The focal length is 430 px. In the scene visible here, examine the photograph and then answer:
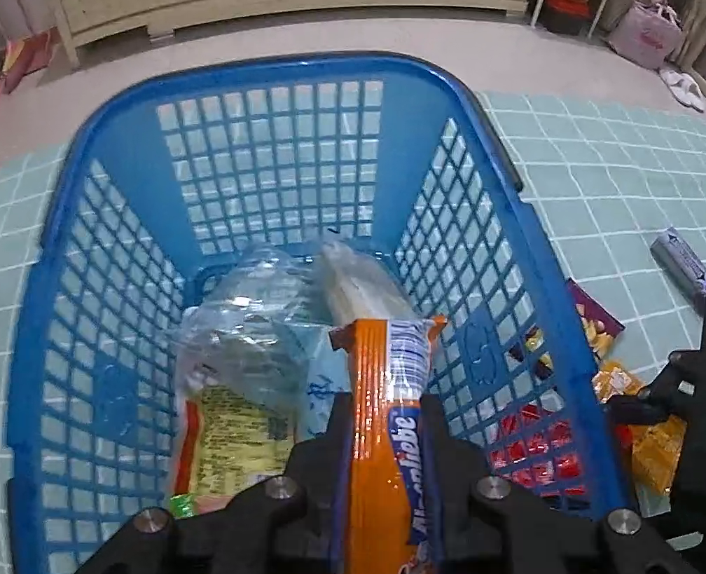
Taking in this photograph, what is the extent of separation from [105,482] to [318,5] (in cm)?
151.4

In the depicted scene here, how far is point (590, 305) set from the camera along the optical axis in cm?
25.8

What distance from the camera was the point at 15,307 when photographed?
250 millimetres

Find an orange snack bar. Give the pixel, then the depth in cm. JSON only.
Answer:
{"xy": [389, 495], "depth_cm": 9.6}

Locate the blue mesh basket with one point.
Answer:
(266, 75)

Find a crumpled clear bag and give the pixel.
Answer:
(245, 327)

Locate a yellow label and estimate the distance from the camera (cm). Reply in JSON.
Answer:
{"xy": [231, 446], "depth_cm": 20.8}

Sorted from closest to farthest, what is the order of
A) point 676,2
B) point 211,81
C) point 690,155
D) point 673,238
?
point 211,81 → point 673,238 → point 690,155 → point 676,2

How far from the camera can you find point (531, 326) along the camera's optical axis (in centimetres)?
13.2

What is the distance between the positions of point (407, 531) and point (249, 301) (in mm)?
150

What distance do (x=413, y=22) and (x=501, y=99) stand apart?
117.2 centimetres

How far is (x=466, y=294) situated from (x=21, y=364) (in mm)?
173

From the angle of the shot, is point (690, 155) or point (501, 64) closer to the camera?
point (690, 155)

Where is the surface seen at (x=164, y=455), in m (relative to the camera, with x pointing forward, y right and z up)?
(0.187, -0.095, -0.082)

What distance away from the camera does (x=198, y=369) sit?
0.721ft

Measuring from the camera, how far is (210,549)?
0.218ft

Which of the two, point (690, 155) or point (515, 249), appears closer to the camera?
point (515, 249)

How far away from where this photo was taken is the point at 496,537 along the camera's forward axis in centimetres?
6.7

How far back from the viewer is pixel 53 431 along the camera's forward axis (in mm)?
115

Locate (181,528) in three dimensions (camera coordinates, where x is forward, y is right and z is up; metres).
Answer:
(0.071, -0.035, -0.048)

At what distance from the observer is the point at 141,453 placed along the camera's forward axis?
169mm
